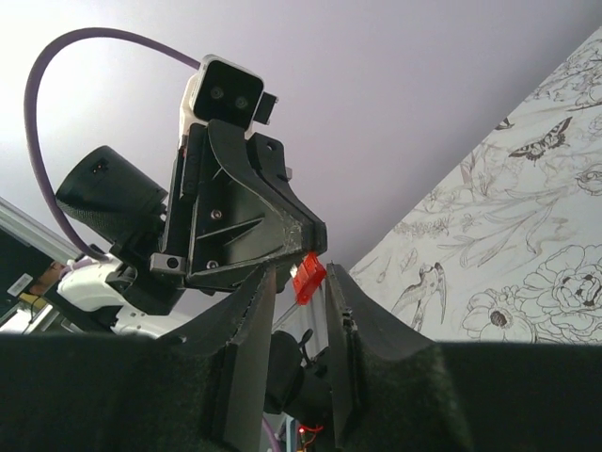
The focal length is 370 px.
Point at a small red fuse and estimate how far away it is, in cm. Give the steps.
Pixel: (308, 277)
Endpoints: (295, 296), (319, 261)
Span in pixels = √((319 - 295)² + (296 - 261)²) = 42 px
Real span ≈ 1.7 cm
Depth = focal length × real span / span in pixels = 370 × 1.7 / 42 = 15.0 cm
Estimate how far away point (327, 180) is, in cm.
71.1
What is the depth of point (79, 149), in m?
0.668
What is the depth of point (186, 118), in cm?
24.7
